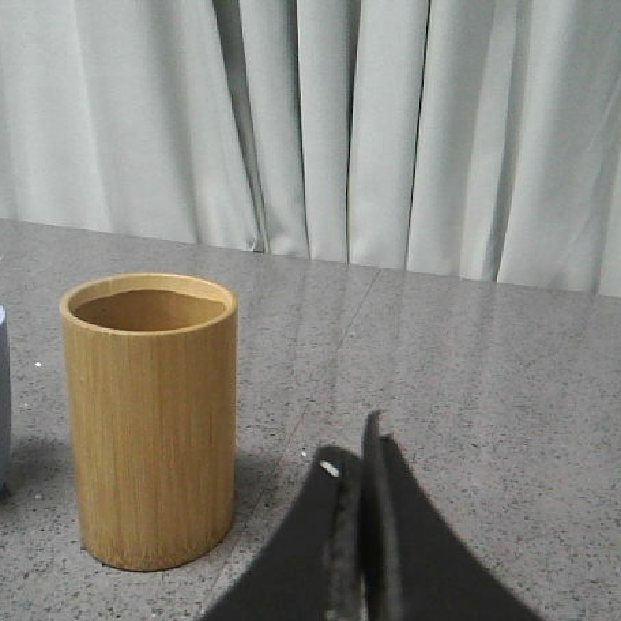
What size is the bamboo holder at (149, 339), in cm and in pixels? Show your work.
Physical size ≈ 15.0 cm
Opposite edges: (148, 274), (148, 569)
Size in the image = 569 − 274 = 295 px
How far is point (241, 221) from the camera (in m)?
0.82
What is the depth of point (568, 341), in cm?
63.7
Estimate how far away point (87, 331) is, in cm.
29.3
